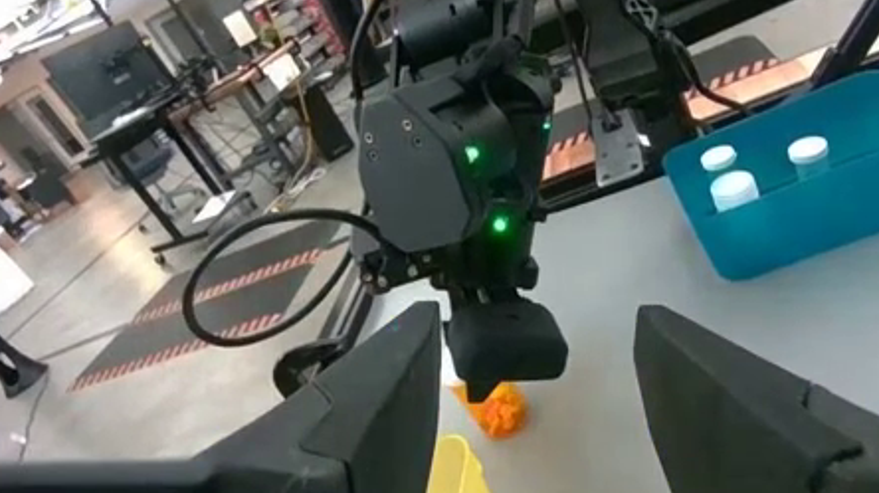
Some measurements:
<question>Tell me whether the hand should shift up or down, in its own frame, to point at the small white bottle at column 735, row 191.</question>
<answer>Down.</answer>
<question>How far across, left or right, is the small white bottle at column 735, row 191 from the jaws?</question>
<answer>Right 177 mm.</answer>
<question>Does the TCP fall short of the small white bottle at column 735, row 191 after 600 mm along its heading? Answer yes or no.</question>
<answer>No.</answer>
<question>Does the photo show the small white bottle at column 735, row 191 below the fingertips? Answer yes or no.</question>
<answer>No.</answer>
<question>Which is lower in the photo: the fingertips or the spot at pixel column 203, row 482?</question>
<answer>The spot at pixel column 203, row 482.</answer>
